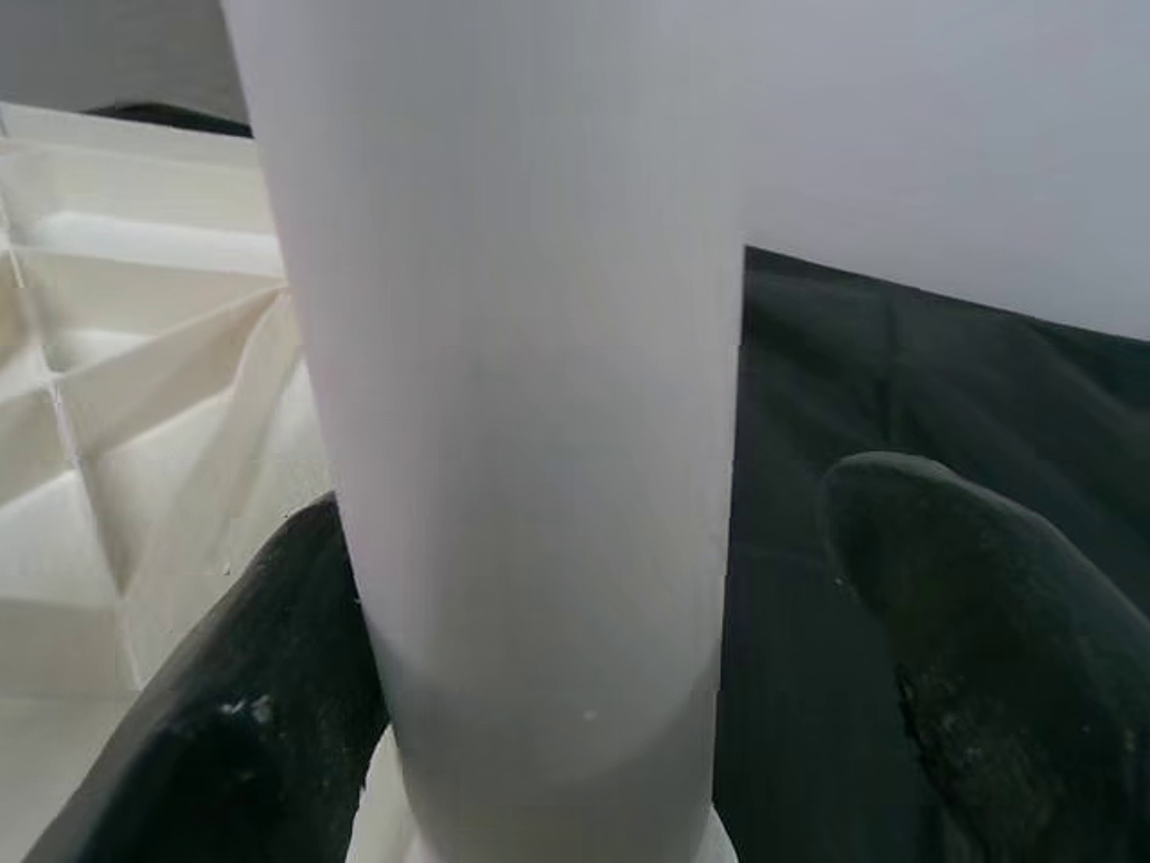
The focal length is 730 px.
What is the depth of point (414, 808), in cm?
8.1
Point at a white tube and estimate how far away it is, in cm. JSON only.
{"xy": [500, 175], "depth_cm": 5.3}
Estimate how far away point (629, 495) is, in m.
0.060
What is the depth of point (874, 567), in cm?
8.5
